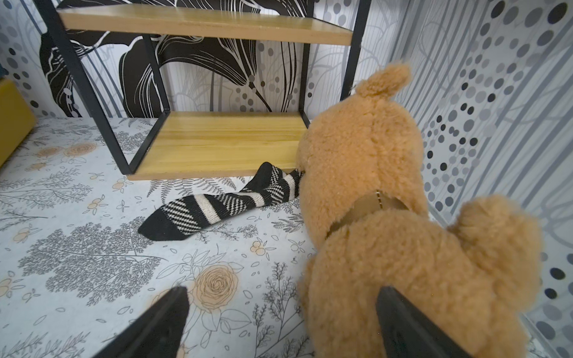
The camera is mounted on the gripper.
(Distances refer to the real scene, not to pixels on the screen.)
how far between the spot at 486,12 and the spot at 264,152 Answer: 36.2 centimeters.
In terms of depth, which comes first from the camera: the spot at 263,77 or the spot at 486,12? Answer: The spot at 486,12.
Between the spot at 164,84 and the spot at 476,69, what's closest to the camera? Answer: The spot at 476,69.
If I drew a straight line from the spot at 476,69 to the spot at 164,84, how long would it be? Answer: 54.5 centimeters.
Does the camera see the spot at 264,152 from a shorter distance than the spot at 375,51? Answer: Yes.
